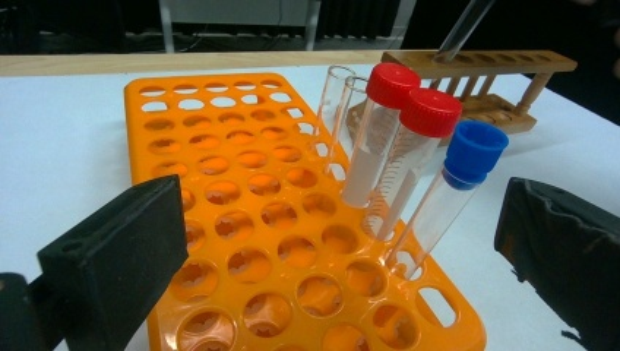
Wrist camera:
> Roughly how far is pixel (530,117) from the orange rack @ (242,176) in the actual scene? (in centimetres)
37.3 cm
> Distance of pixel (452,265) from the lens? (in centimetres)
21.4 cm
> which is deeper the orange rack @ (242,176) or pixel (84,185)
pixel (84,185)
